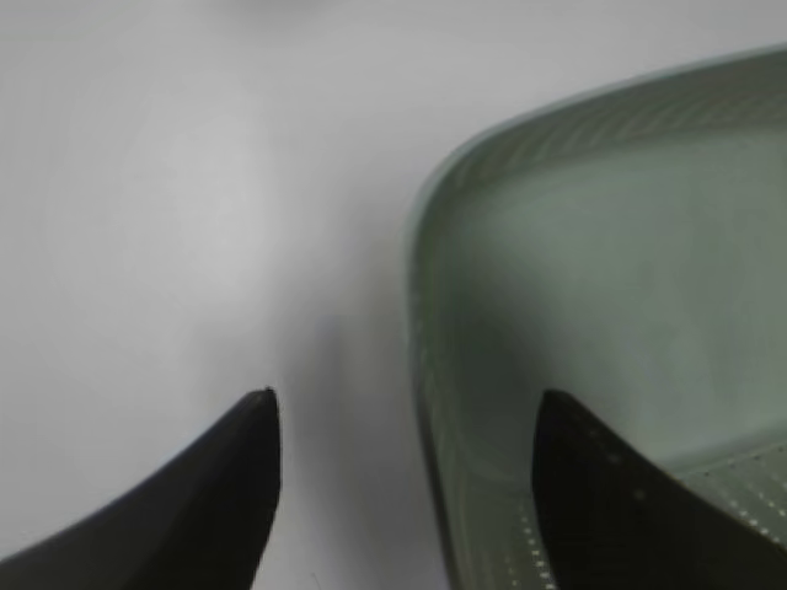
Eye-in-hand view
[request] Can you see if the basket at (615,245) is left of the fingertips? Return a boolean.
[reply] False
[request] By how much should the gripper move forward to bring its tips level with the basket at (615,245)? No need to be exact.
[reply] Still 12 centimetres.
